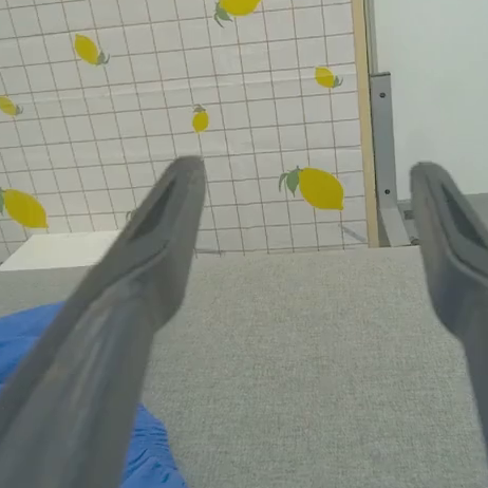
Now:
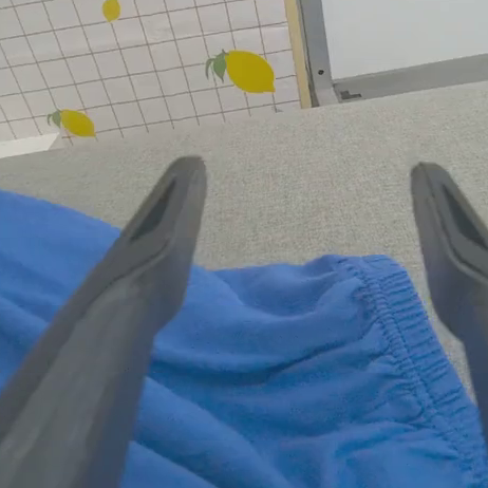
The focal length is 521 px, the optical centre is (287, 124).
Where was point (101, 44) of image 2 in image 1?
[187, 152]
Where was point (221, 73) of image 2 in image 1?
[293, 187]
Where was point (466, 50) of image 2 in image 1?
out of view
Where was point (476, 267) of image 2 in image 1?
on the gripper
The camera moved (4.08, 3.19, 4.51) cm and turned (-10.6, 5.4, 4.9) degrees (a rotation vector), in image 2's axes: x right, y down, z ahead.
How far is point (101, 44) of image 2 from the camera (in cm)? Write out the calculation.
Same point in image 1: (187, 152)
Lens distortion: small
With the camera's turn undone = (187, 152) rotated by (10.6, -5.4, -4.9) degrees = (133, 66)
Parallax in x = 133 − 101 = 32 px
Pixels from centre = 133 − 287 = -154 px
Depth = (focal length × move right − pixels from centre × move ahead) / parallax = (521 × 4.08 − (-154) × 4.51) / 32 = (2125.68 − (-694.54)) / 32 = 2820.22 / 32 = 88.1 cm
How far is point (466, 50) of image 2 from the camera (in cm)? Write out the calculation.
Same point in image 1: out of view, so can't triangulate
Estimated depth ≈ 109.2 cm
